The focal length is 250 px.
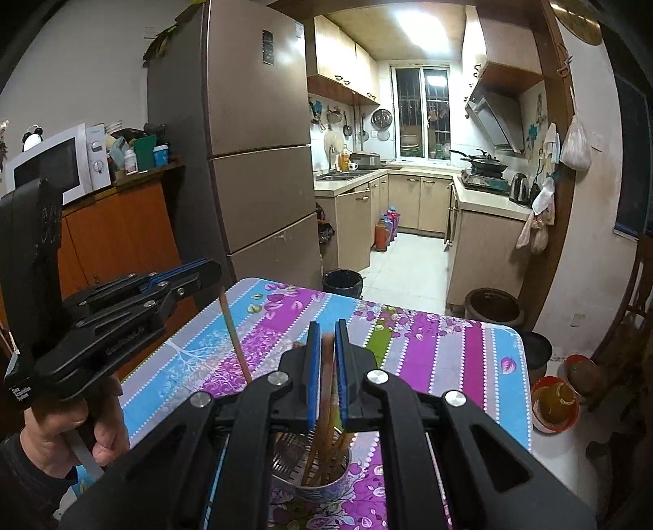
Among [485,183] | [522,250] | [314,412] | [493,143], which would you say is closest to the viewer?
[314,412]

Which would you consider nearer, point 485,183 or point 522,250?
point 522,250

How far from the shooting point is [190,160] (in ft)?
2.48

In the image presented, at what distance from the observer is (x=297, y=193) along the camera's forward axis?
3.563 ft

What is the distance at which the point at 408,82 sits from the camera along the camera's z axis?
247.6 centimetres

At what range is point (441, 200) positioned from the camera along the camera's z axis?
2.57 meters

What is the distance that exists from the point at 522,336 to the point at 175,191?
6.232 ft

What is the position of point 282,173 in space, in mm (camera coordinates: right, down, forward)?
(-188, -398, 971)

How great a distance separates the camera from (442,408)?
2.48 inches

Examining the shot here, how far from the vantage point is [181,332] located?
1.719 feet

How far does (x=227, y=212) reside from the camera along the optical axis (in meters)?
0.79

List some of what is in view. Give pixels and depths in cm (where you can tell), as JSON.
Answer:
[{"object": "brown jar", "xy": [494, 306], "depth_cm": 129.0}, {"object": "black bin", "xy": [342, 283]}, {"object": "striped floral cloth", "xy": [449, 347], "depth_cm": 44.3}, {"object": "tall fridge", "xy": [253, 143], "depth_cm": 80.4}, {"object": "microwave", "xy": [53, 167]}]

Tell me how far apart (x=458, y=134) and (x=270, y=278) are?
9.713ft

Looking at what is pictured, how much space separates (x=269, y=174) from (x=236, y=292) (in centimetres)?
50.0

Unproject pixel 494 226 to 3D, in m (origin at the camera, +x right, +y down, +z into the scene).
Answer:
(0.961, -0.252, 1.198)

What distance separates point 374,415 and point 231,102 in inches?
36.17

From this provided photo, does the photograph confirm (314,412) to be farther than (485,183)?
No

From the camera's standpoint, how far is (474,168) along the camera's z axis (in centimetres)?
174.9
